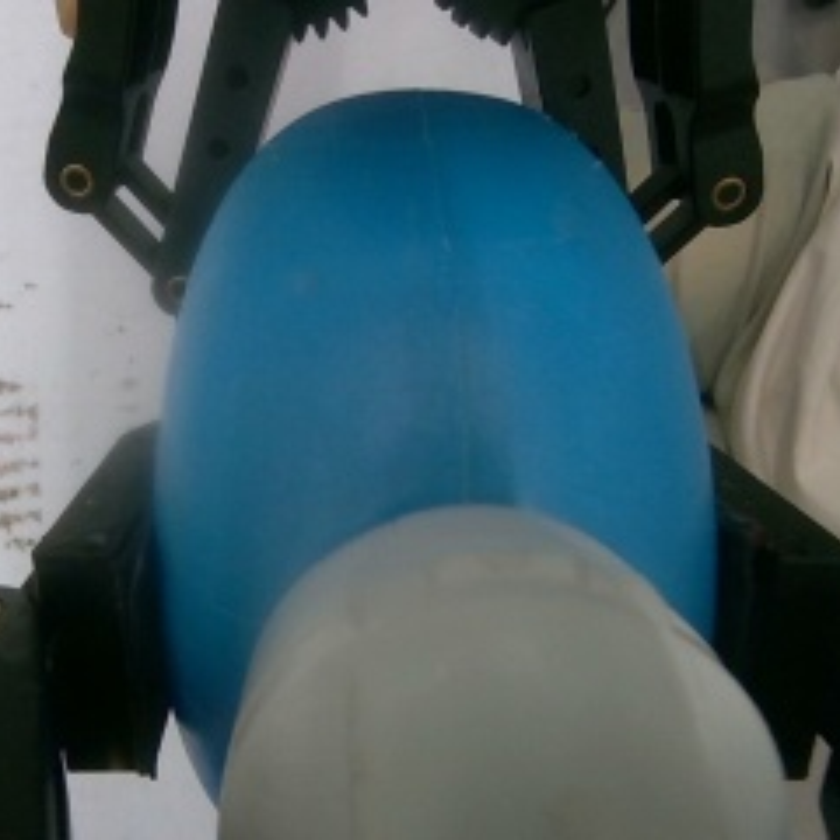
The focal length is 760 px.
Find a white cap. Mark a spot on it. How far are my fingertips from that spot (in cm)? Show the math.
Where the fingertips would meet: at (401, 465), depth ≈ 11.2 cm
White cap: at (488, 698), depth ≈ 5.3 cm
Forward = object depth - fingertip depth = 5.3 - 11.2 = -5.9 cm
Right of the fingertips ≈ 0.0 cm
Down from the fingertips ≈ 1.3 cm
Straight-line distance = sqrt(forward^2 + right^2 + down^2) = sqrt((-5.9)^2 + 0.0^2 + 1.3^2) = 6.0 cm
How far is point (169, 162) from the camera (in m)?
0.315
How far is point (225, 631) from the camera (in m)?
0.076
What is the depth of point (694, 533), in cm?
8.0
